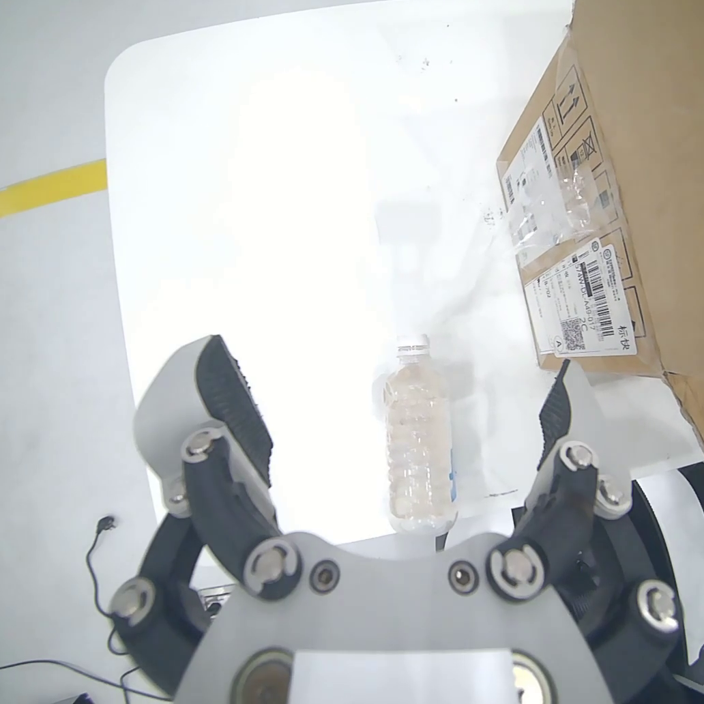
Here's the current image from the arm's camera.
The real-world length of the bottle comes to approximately 17.4 cm.
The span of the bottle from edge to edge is 5.9 cm.
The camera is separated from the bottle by 30.8 cm.
